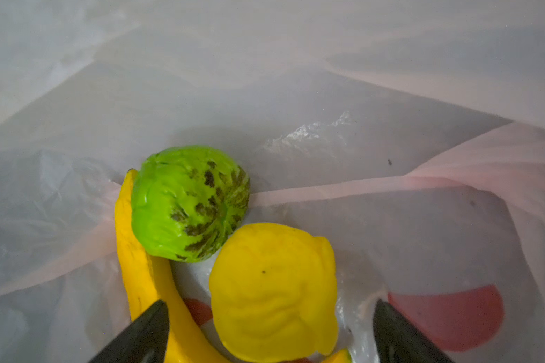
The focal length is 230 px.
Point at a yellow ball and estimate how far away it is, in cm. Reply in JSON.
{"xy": [275, 295], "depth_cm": 11.9}
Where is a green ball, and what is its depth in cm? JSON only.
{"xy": [188, 204], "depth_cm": 12.6}
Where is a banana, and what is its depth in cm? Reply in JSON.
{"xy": [140, 265], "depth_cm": 15.3}
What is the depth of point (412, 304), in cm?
14.1
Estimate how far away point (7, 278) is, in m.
0.209
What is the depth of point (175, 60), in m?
0.228
